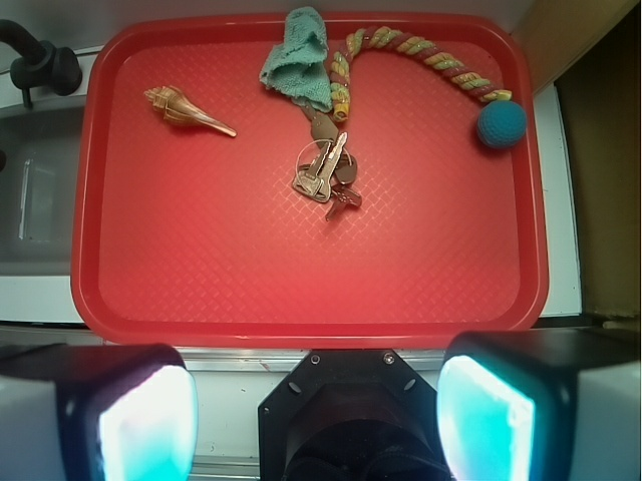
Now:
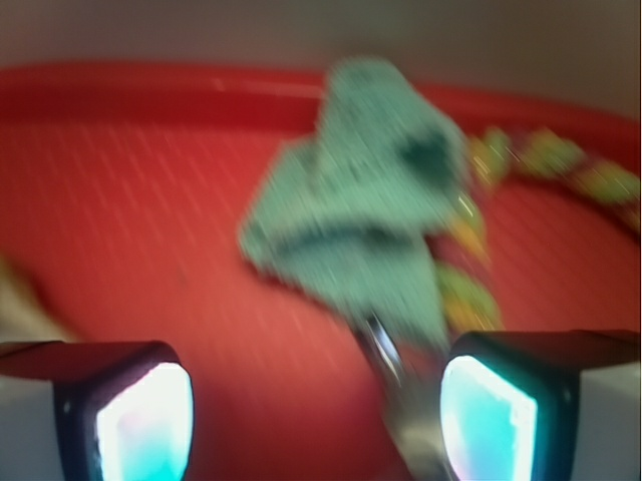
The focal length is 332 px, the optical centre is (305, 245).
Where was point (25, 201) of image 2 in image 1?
[175, 77]
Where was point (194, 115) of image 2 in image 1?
[236, 36]
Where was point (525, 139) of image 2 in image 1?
[372, 32]
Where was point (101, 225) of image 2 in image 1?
[208, 82]
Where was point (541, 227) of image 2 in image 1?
[381, 68]
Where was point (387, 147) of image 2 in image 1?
[304, 38]
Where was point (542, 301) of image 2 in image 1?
[377, 95]
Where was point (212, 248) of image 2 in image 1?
[249, 86]
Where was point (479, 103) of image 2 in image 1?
[351, 17]
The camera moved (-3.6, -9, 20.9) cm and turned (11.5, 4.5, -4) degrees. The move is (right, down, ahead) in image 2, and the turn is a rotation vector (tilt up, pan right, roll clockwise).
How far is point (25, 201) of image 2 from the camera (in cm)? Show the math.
In image 1: (175, 77)
Lens distortion: too large to triangulate
Depth ≈ 11.4 cm
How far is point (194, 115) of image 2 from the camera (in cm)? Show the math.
In image 1: (236, 36)
Lens distortion: too large to triangulate
Depth ≈ 12.4 cm
